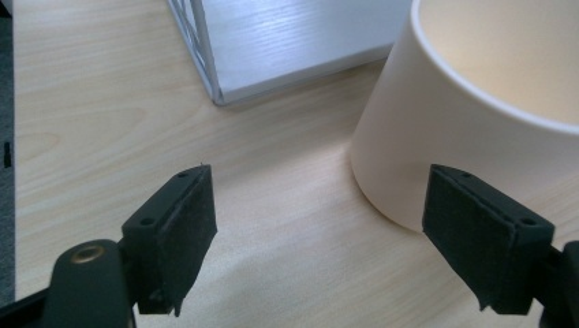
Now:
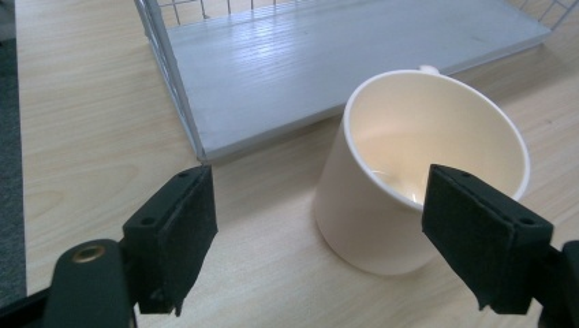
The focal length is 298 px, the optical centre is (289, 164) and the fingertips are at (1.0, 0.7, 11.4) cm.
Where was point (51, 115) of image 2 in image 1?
[48, 54]
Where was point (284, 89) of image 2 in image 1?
[312, 29]
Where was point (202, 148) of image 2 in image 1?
[220, 90]
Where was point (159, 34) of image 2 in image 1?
out of view
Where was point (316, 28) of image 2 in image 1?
out of view
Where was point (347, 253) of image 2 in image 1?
[390, 211]
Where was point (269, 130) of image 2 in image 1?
[297, 71]
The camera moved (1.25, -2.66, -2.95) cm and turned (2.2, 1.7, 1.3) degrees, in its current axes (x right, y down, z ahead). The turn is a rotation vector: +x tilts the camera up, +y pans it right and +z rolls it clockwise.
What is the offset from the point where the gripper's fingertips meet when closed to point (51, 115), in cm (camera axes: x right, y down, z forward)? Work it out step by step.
Same point in image 1: (48, 54)
Lens distortion: small
Without the rotation = (48, 54) rotated by (-2.2, -1.7, -1.3) degrees = (34, 70)
Parallax in y = 70 − 115 = -45 px
Pixels from centre = 70 − 164 = -94 px
Depth = (focal length × move down − pixels from centre × move ahead) ÷ parallax = (298 × (-2.66) − (-94) × (-2.95)) ÷ (-45) = (-792.68 − 277.3) ÷ (-45) = -1069.98 ÷ (-45) = 23.8 cm
Right of the camera ≈ -19.3 cm
Down from the camera ≈ -4.0 cm
Offset = (right, down, depth) − fingertips = (-19.3, -4.0, 23.8) − (1.0, 0.7, 11.4) = (-20.3, -4.7, 12.4) cm
Between the fingers? no
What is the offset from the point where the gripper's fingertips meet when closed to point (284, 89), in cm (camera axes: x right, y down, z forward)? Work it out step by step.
Same point in image 1: (312, 29)
Lens distortion: small
Without the rotation = (312, 29) rotated by (-2.2, -1.7, -1.3) degrees = (300, 42)
Parallax in y = 42 − 89 = -47 px
Pixels from centre = 42 − 164 = -122 px
Depth = (focal length × move down − pixels from centre × move ahead) ÷ parallax = (298 × (-2.66) − (-122) × (-2.95)) ÷ (-47) = (-792.68 − 359.9) ÷ (-47) = -1152.58 ÷ (-47) = 24.5 cm
Right of the camera = (x − centre x) × depth ÷ focal length = (284 − 289) × 24.5 ÷ 298 = -0.4 cm
Down from the camera = (y − centre y) × depth ÷ focal length = (89 − 164) × 24.5 ÷ 298 = -6.2 cm
Offset = (right, down, depth) − fingertips = (-0.4, -6.2, 24.5) − (1.0, 0.7, 11.4) = (-1.4, -6.9, 13.1) cm
Between the fingers? no
